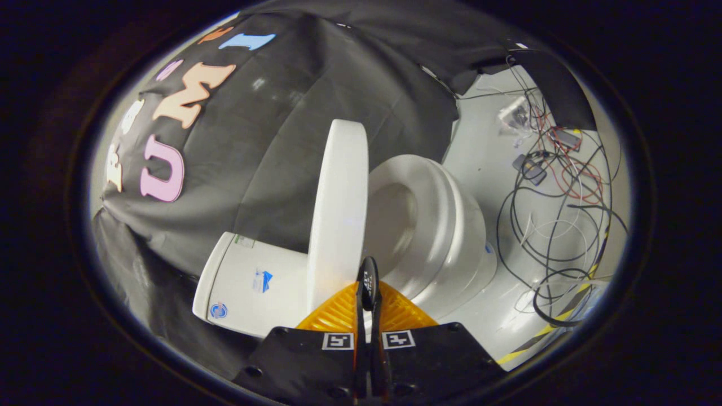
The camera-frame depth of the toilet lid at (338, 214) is 13 cm.
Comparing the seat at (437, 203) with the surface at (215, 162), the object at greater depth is the surface at (215, 162).
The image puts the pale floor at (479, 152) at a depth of 55 cm.
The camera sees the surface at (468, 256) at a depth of 18 cm.
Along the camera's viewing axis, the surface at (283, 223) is 65 cm out.
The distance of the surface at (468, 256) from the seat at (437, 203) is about 8 cm.
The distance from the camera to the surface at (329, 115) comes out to 57 cm.
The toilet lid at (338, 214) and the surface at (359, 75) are 73 cm apart.
